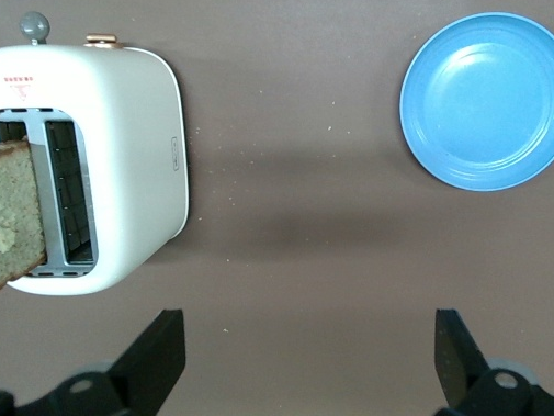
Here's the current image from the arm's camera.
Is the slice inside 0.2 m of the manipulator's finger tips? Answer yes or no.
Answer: No
